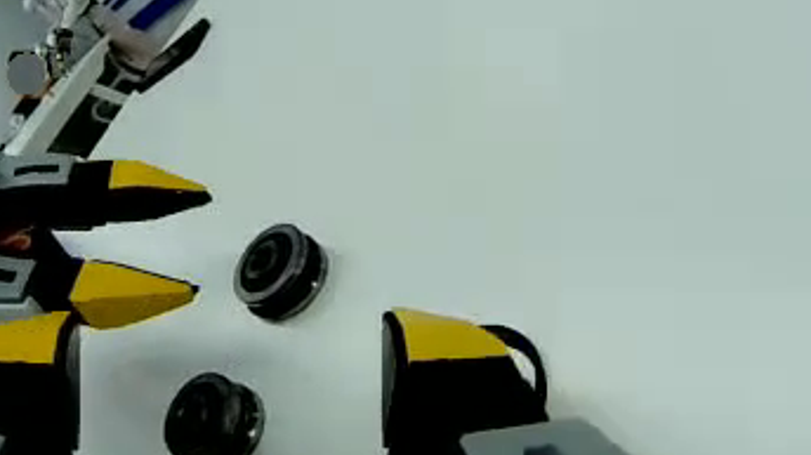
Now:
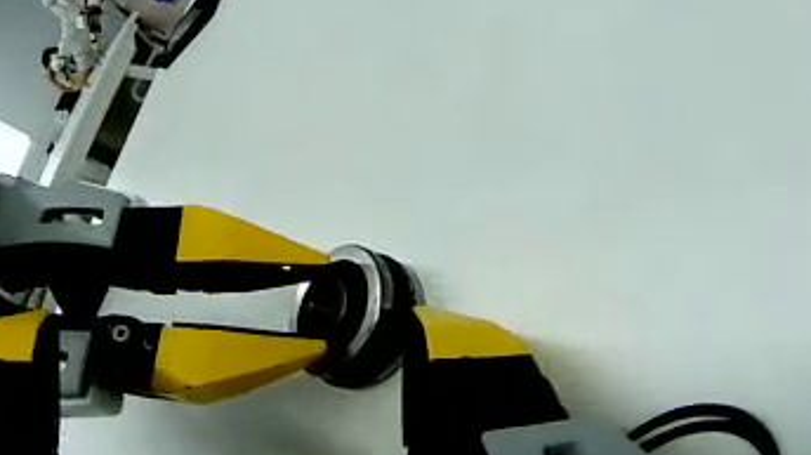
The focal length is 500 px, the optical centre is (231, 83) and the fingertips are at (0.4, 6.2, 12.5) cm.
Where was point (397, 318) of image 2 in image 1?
[303, 282]
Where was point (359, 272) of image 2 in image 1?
[288, 243]
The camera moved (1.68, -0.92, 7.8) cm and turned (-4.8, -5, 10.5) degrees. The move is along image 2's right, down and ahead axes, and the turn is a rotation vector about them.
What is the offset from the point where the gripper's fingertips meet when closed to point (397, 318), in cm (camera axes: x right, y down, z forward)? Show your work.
Same point in image 1: (303, 282)
Lens distortion: too large to triangulate
Estimated depth: about 11.9 cm
Right of the camera: about 4.5 cm
Down from the camera: about 6.3 cm
Offset = (right, down, depth) - fingertips = (4.5, 6.3, 11.9) - (0.4, 6.2, 12.5) = (4.1, 0.1, -0.6) cm
Is that point where the fingertips would close? maybe
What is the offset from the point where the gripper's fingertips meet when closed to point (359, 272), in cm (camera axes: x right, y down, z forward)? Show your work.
Same point in image 1: (288, 243)
Lens distortion: significant, but it mostly cancels in the depth
Corrected for the turn = (288, 243) rotated by (4.8, 5, -10.5) degrees = (355, 183)
Shift in y = 183 - 272 = -89 px
Pixels from centre = 183 - 83 = 100 px
Depth = (focal length * move down - pixels from centre * move ahead) / shift = (500 * (-0.92) - 100 * 7.8) / (-89) = (-460 - 780) / (-89) = -1240 / (-89) = 13.9 cm
Right of the camera: about 3.8 cm
Down from the camera: about 5.7 cm
Offset = (right, down, depth) - fingertips = (3.8, 5.7, 13.9) - (0.4, 6.2, 12.5) = (3.4, -0.5, 1.4) cm
Is that point where the fingertips would close? maybe
